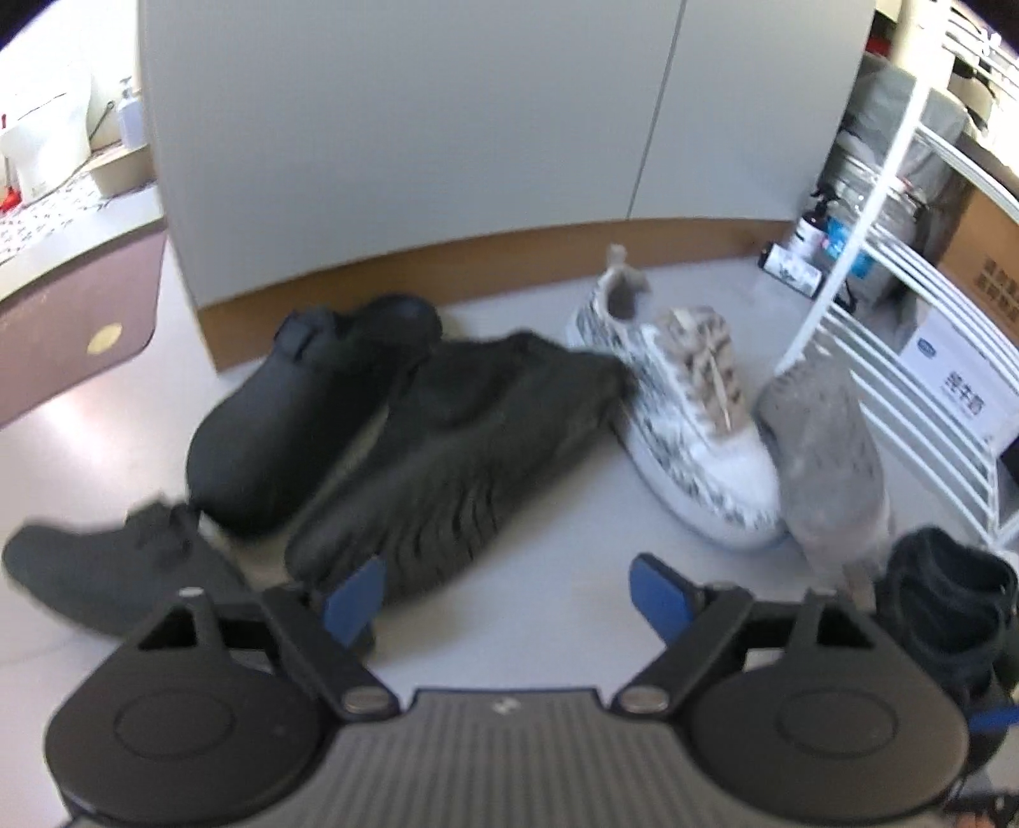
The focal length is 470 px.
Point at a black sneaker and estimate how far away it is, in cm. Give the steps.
Position in the image: (486, 418)
Edge pixels: (391, 406), (506, 517)
Size in pixels = √((506 - 391)² + (517 - 406)²) = 160 px
Physical size ≈ 10.9 cm
Distance from the camera = focal length × physical size / size in pixels = 470 × 10.9 / 160 = 32.0 cm
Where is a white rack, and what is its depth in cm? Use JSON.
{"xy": [904, 412], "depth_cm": 53.2}
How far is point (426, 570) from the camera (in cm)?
29.0
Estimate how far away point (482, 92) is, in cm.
33.5
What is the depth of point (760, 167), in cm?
56.7
